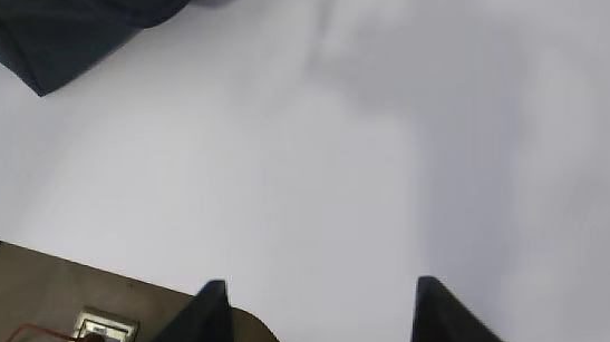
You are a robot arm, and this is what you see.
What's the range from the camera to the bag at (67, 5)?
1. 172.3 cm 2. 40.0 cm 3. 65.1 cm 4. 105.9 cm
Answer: 2.
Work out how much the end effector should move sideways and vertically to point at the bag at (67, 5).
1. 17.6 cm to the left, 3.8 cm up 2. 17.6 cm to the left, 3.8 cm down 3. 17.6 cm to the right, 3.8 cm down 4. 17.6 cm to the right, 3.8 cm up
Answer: 1.
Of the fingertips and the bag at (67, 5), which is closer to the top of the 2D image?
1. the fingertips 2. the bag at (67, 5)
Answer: 2.
